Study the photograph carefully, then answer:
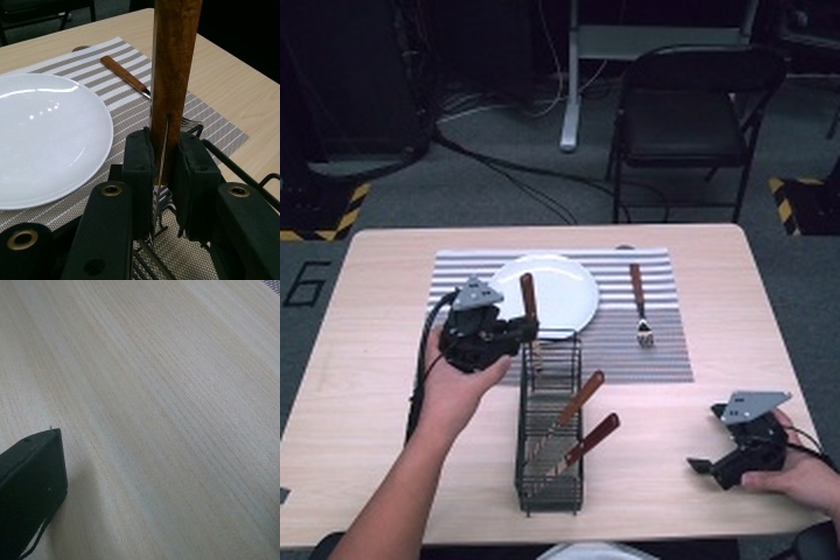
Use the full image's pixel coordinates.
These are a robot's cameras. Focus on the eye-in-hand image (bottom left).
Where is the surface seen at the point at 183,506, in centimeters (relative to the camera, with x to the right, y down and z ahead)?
(2.0, 3.8, 11.5)

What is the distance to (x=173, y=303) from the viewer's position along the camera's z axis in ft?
0.570

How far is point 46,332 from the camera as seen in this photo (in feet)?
0.566

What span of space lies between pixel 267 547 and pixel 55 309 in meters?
0.184

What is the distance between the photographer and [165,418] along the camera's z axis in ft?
0.444

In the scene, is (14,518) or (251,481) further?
(251,481)

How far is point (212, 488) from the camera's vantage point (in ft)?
0.383

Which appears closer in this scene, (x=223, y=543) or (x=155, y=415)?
(x=223, y=543)

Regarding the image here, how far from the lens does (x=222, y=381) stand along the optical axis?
14.2cm

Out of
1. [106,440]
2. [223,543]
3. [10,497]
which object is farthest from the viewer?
[106,440]

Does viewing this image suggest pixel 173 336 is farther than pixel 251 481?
Yes

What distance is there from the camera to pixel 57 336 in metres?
0.170

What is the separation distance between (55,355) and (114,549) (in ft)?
0.372

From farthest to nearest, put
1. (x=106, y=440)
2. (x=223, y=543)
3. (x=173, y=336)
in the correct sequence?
(x=173, y=336)
(x=106, y=440)
(x=223, y=543)

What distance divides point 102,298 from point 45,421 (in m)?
0.095

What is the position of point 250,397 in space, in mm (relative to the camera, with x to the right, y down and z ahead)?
(59, -12, 136)

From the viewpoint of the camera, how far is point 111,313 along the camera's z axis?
0.175 metres

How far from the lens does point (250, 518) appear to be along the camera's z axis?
109mm

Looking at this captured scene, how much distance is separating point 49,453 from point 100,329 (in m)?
0.109

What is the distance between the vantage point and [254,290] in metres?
0.173

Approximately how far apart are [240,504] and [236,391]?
60 millimetres

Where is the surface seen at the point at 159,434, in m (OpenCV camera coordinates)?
(0.010, 0.007, 0.132)
